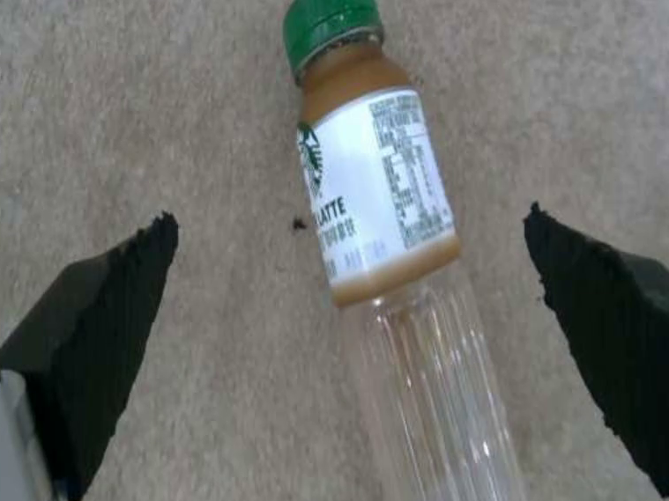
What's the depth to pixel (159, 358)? 20.1 cm.
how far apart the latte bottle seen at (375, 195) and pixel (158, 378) 12.3 cm.
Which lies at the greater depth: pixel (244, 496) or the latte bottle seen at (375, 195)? Pixel (244, 496).
